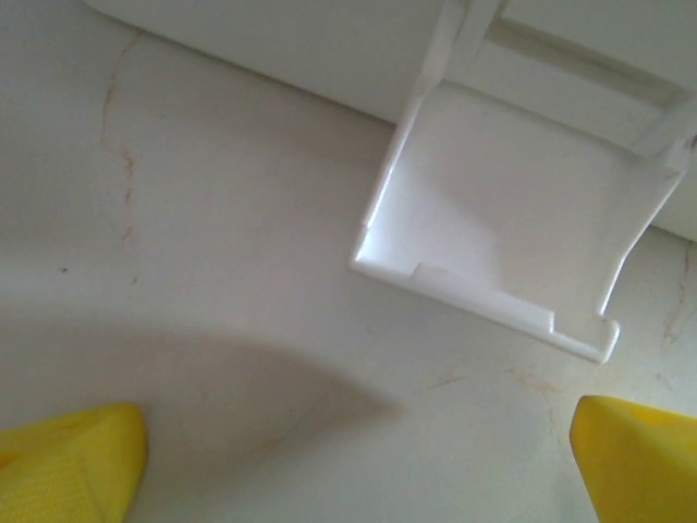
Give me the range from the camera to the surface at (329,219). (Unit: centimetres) 10.9
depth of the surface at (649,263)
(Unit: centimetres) 11.7
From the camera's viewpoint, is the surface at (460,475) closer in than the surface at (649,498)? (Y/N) N
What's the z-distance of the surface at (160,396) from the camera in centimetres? 9.5
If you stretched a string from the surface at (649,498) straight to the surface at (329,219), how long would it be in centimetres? 8.4
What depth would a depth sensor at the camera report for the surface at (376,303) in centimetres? 10.5
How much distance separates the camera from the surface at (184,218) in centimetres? 10.5
